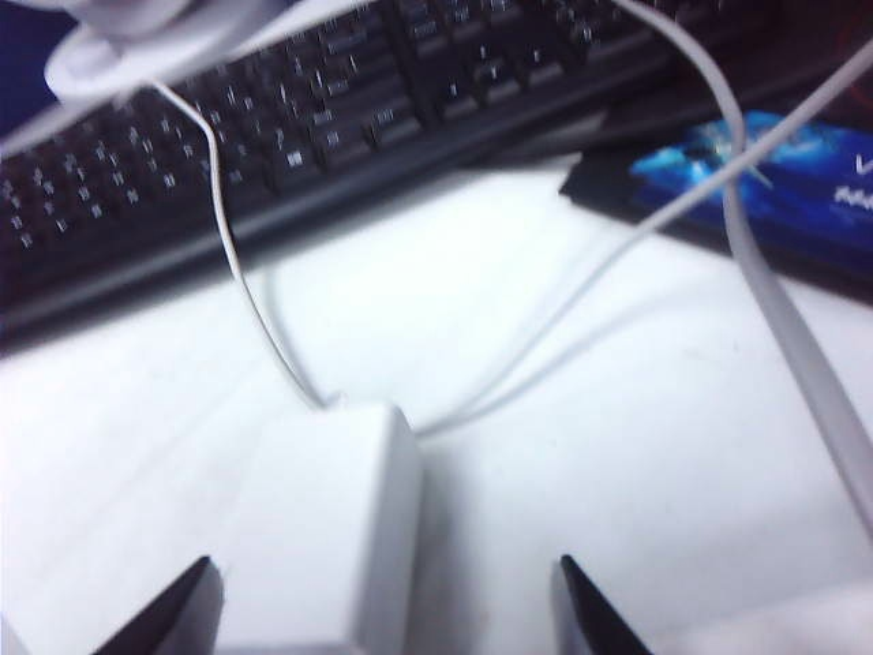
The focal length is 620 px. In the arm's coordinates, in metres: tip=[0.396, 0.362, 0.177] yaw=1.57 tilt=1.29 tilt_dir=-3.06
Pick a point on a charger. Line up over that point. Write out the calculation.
Charger: pixel (321, 534)
Where the gripper would land: below the image
Gap right in the image ≈ -0.034 m
Gap up in the image ≈ 0.026 m
Image right, in the arm's axes = (cos(yaw), sin(yaw)) = (cos(1.57), sin(1.57)) = (0.001, 1.000)
Image up, in the arm's axes = (-sin(yaw), cos(yaw)) = (-1.000, 0.001)
Move = gap right × image right + gap up × image up = -0.034 × (0.001, 1.000) + 0.026 × (-1.000, 0.001) = (-0.026, -0.034) m
Goal = tip + move = (0.396, 0.362) + (-0.026, -0.034) = (0.370, 0.328) m
Length of the move = √((-0.026)² + (-0.034)²) = 0.043 m
Lined up before the move (within 0.02 m)? 0.043 ≥ 0.02, so no
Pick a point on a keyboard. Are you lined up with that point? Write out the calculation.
Keyboard: pixel (274, 123)
Where the gripper would land: below the image
Gap right in the image ≈ -0.088 m
Gap up in the image ≈ 0.227 m
Image right, in the arm's axes = (cos(yaw), sin(yaw)) = (cos(1.57), sin(1.57)) = (0.001, 1.000)
Image up, in the arm's axes = (-sin(yaw), cos(yaw)) = (-1.000, 0.001)
Move = gap right × image right + gap up × image up = -0.088 × (0.001, 1.000) + 0.227 × (-1.000, 0.001) = (-0.227, -0.088) m
Goal = tip + move = (0.396, 0.362) + (-0.227, -0.088) = (0.169, 0.274) m
Length of the move = √((-0.227)² + (-0.088)²) = 0.243 m
Lined up (within 0.02 m)? 0.243 ≥ 0.02, so no
